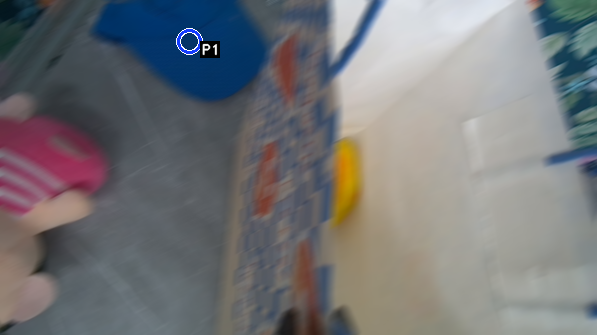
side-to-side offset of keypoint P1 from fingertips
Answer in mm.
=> left: 154 millimetres
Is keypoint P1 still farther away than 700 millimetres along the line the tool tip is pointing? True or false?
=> false
